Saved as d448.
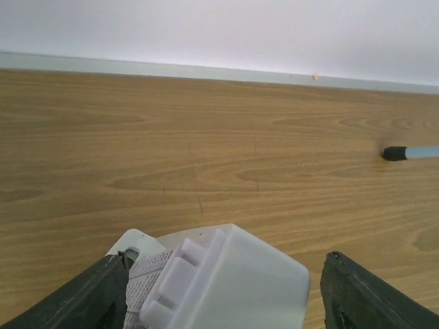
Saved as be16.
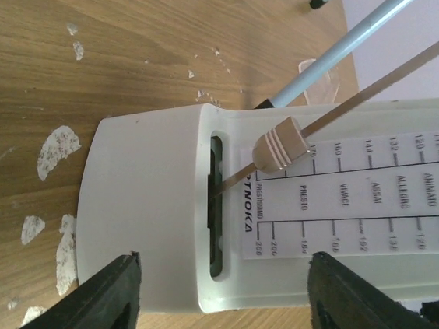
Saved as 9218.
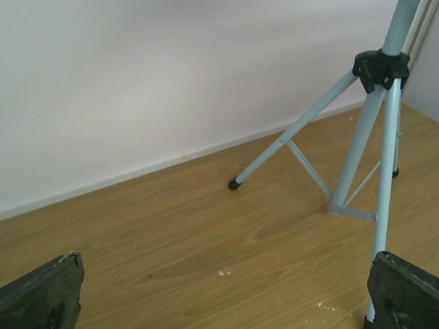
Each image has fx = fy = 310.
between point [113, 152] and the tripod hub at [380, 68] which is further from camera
Point [113, 152]
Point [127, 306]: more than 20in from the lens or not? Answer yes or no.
No
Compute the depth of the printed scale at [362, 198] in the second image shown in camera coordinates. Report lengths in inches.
4.4in
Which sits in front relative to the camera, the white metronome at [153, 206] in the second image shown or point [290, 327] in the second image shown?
The white metronome at [153, 206] in the second image shown
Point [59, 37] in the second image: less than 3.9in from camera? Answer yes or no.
No
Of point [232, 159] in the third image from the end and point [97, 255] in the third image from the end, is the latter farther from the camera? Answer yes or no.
No
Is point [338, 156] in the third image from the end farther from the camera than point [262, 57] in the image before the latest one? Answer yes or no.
Yes
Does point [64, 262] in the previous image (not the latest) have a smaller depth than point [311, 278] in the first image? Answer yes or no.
Yes
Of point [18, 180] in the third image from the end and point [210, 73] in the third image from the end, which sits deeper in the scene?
Point [210, 73] in the third image from the end
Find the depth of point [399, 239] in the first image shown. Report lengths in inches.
13.5in
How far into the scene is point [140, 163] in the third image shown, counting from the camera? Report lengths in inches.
24.6in
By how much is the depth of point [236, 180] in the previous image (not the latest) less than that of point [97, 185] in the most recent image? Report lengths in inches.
18.5in
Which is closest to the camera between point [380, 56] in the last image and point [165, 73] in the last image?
Point [380, 56] in the last image
